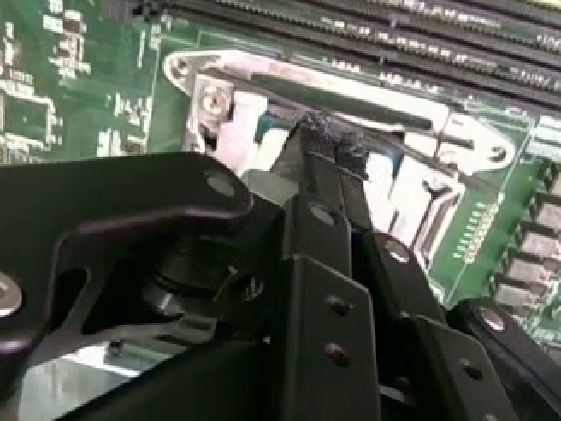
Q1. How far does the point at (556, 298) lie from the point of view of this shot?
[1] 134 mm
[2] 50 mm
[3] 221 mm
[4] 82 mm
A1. 3

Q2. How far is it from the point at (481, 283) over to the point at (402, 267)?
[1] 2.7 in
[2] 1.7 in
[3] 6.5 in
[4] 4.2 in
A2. 4

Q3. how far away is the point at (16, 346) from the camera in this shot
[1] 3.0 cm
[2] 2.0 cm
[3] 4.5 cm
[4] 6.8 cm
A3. 4

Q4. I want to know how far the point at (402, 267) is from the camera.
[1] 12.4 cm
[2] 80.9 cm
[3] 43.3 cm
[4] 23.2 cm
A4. 1

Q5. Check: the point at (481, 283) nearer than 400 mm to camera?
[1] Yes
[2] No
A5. 1

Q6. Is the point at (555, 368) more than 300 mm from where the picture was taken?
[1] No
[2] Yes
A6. 1

